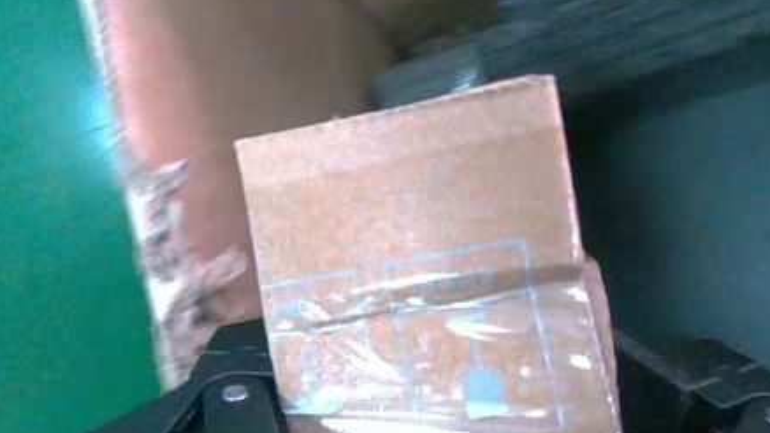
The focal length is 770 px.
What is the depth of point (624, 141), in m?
0.336
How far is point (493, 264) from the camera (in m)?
0.120
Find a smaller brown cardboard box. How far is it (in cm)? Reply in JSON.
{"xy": [435, 315], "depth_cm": 12.2}
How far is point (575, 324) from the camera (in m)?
0.119
